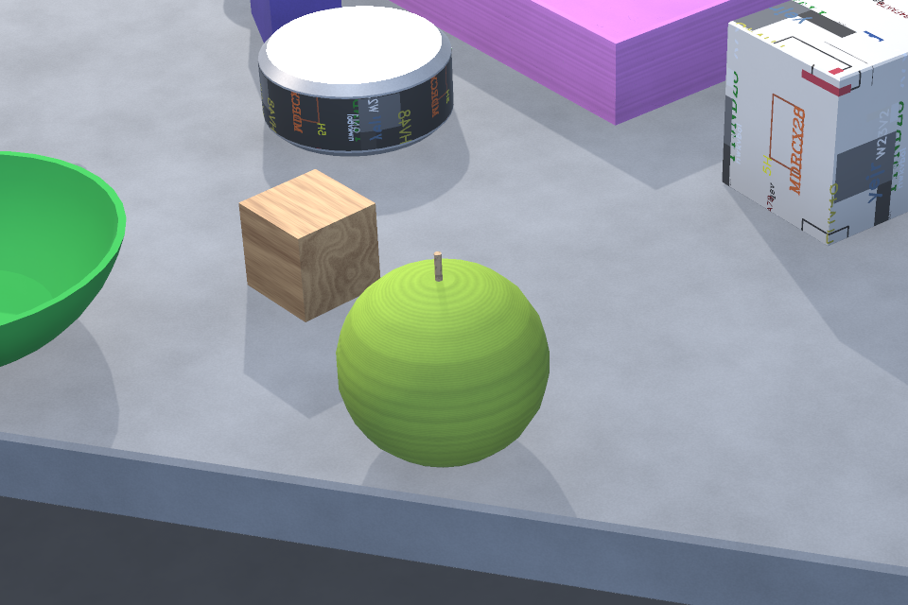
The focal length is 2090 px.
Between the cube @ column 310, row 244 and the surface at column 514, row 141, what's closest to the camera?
the cube @ column 310, row 244

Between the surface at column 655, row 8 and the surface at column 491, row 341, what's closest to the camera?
the surface at column 491, row 341

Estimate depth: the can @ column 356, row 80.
88.5 cm

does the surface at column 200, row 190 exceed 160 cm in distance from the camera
no

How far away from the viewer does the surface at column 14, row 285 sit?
81.6 cm

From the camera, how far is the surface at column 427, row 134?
90.6 cm

